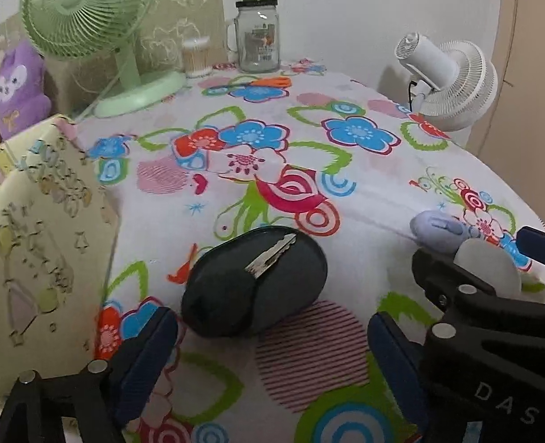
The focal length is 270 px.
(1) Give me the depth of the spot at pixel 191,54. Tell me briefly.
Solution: About 0.420 m.
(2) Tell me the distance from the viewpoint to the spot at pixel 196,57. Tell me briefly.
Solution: Roughly 0.425 m.
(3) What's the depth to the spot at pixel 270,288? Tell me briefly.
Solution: The depth is 0.128 m.
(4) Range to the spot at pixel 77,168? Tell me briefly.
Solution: Roughly 0.129 m.
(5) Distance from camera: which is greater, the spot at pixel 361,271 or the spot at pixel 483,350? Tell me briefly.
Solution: The spot at pixel 361,271 is more distant.
